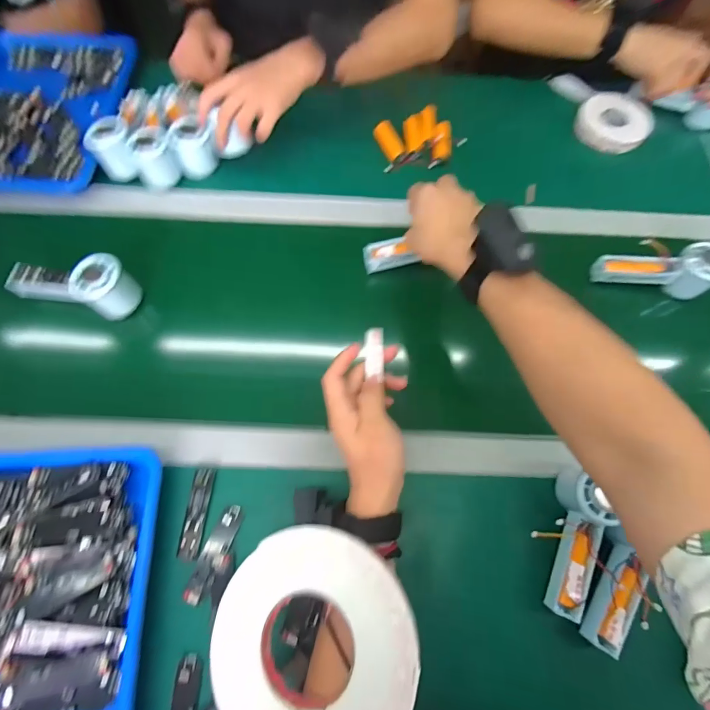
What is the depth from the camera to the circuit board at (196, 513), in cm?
42.3
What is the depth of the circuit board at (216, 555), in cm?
40.9
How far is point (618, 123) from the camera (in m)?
0.641
